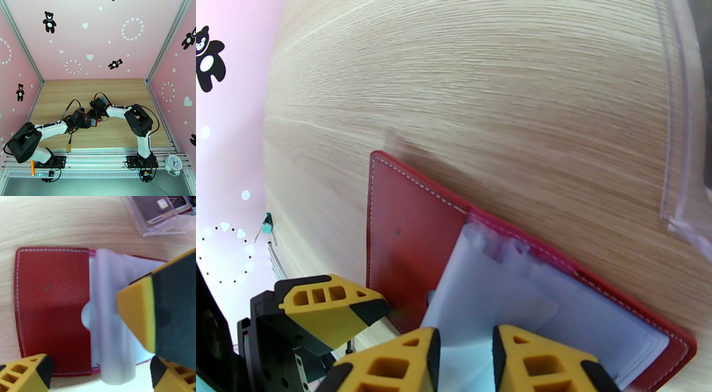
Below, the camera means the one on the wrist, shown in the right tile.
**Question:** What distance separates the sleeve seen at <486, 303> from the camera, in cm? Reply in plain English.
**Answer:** The depth of the sleeve seen at <486, 303> is 9.6 cm.

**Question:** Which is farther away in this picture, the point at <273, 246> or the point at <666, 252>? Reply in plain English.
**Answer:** Of the point at <273, 246> and the point at <666, 252>, the more distant from the viewpoint is the point at <273, 246>.

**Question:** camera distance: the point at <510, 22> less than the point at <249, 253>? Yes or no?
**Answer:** yes

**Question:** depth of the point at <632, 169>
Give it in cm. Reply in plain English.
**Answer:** The estimated depth of the point at <632, 169> from the camera is 6.5 cm.

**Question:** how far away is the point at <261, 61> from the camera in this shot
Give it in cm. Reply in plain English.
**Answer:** Measured from the camera, the point at <261, 61> is 34.4 cm away.

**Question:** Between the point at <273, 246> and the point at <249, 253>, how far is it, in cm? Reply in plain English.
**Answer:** Going straight from the point at <249, 253> to the point at <273, 246> covers 11.9 cm.

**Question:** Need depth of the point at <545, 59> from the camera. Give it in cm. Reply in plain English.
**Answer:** Seen from the camera, the point at <545, 59> lies at a depth of 7.4 cm.

